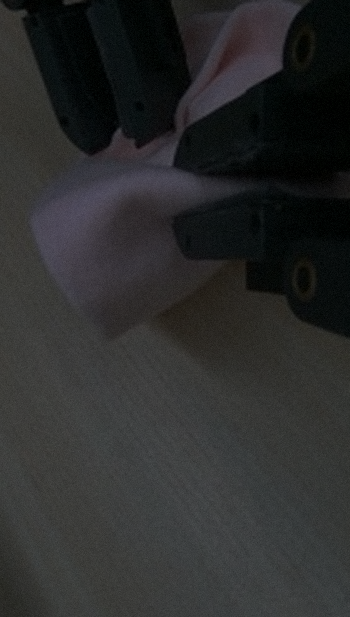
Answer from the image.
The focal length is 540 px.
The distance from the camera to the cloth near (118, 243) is ninety-eight millimetres.
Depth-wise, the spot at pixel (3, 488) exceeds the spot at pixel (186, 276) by thirty-five millimetres.
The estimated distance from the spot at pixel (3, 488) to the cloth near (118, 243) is ninety-five millimetres.
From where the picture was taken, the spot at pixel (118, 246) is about ninety-eight millimetres away.
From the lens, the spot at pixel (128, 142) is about one hundred forty-eight millimetres away.
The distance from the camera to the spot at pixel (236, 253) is eighty-two millimetres.
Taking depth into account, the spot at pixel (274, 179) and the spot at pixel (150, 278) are thirty-two millimetres apart.
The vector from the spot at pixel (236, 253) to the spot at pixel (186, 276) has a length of forty-two millimetres.
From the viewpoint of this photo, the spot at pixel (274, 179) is ninety-two millimetres away.
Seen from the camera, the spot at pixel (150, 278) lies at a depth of one hundred eight millimetres.
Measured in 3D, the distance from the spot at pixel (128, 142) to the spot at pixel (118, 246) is sixty-two millimetres.
